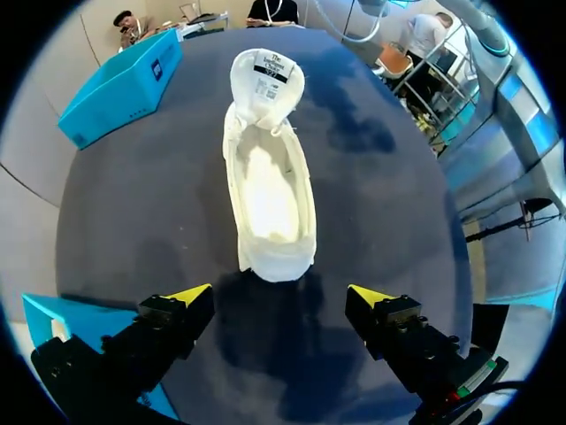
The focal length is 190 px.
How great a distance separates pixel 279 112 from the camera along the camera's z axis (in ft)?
0.561

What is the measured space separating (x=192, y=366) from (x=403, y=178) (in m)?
0.466

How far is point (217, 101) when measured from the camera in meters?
0.319

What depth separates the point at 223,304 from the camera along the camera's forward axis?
0.211m

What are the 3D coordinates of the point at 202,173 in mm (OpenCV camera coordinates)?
(-121, -66, 264)

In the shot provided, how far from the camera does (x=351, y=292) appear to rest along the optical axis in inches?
3.71

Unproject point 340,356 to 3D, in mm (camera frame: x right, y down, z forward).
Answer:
(83, 193, 197)

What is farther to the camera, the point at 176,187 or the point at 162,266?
the point at 176,187

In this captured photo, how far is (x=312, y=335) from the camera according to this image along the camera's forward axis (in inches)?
8.12

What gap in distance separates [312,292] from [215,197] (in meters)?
0.185

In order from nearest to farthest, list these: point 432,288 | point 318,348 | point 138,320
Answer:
point 138,320
point 318,348
point 432,288

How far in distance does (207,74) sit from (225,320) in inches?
21.29

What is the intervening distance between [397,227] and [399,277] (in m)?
0.081

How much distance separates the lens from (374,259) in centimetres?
24.2

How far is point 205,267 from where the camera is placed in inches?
8.80

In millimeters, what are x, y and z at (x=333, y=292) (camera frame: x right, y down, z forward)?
(69, 99, 225)

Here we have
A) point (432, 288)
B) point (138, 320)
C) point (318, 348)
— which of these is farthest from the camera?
point (432, 288)

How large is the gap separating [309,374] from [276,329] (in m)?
0.089

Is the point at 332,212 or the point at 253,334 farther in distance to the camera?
the point at 332,212

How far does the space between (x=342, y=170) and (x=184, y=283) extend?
0.288 meters

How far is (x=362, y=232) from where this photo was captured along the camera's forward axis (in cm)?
25.3

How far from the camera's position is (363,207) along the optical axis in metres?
0.265

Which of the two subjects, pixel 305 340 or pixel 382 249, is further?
pixel 382 249
